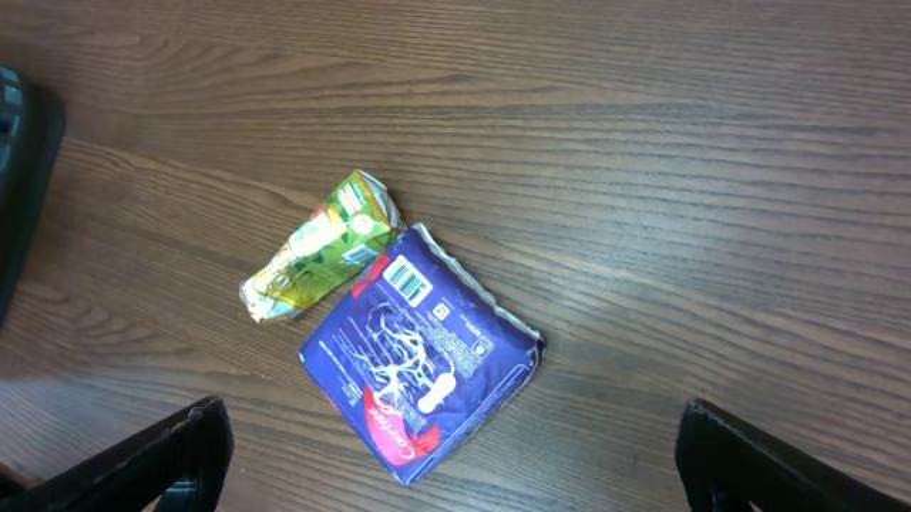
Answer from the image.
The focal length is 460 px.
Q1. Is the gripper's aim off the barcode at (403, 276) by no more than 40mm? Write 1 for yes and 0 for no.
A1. 0

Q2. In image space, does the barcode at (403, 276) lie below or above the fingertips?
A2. above

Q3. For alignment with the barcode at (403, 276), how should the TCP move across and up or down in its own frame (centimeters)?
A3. 3.2cm left, then 6.6cm down

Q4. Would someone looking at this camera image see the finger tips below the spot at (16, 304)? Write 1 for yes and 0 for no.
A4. 1

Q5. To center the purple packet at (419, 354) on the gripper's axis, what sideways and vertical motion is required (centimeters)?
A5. 2.1cm left, then 10.7cm down

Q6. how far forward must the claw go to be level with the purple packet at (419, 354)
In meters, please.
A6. 0.166m

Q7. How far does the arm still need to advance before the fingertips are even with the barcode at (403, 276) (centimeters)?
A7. 19.4cm

